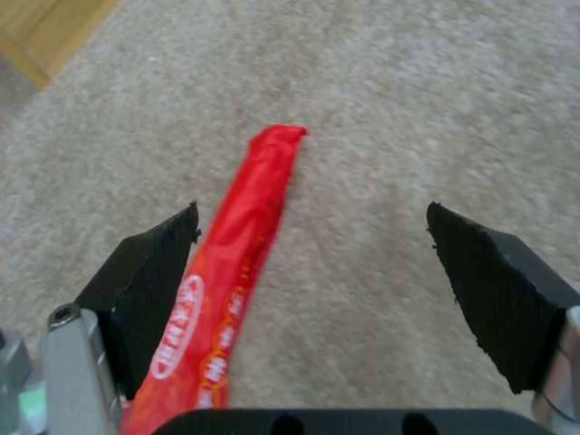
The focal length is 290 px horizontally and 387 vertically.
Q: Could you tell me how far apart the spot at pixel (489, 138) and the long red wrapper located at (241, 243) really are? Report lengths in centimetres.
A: 16.4 centimetres
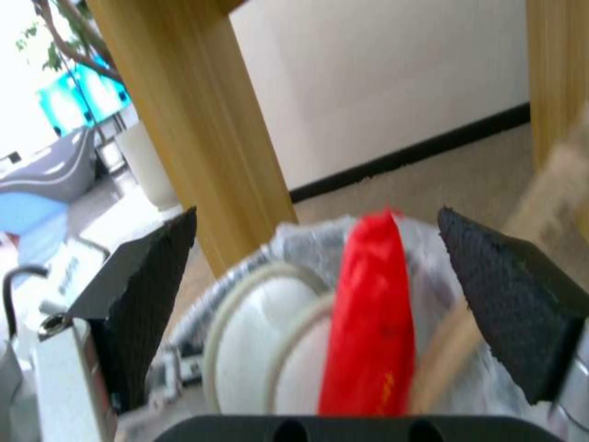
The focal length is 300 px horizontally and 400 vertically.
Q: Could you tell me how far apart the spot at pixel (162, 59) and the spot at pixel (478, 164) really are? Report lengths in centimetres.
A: 85.8 centimetres
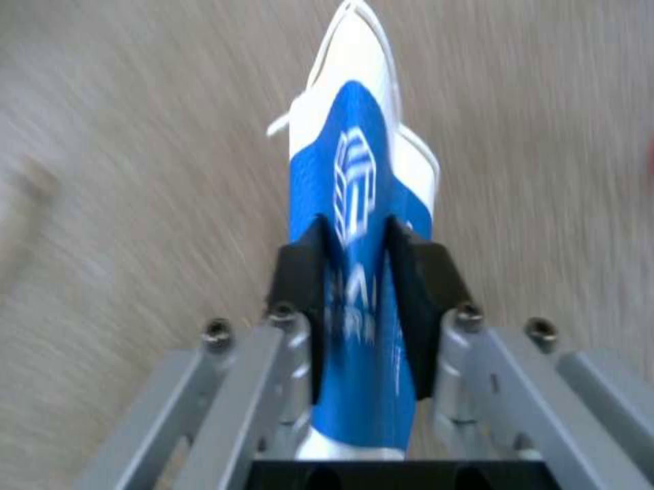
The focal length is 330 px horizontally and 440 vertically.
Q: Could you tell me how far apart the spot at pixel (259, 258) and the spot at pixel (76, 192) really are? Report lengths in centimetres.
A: 14.8 centimetres
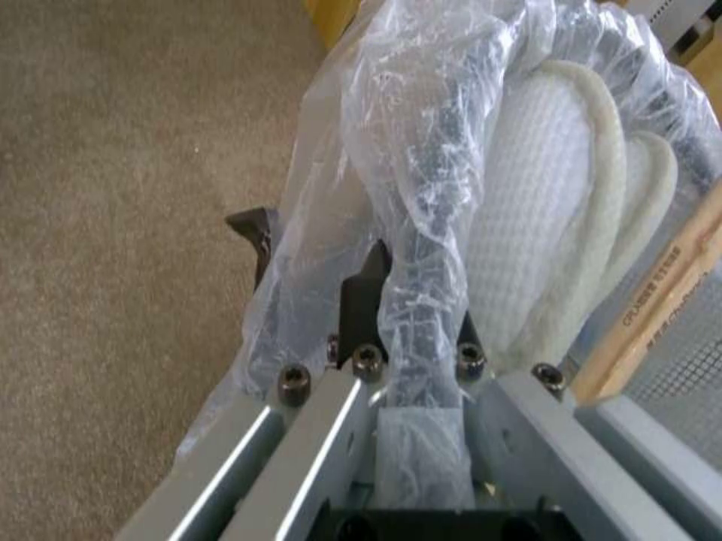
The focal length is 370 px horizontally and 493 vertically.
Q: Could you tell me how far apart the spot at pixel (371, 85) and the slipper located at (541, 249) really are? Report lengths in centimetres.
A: 7.9 centimetres
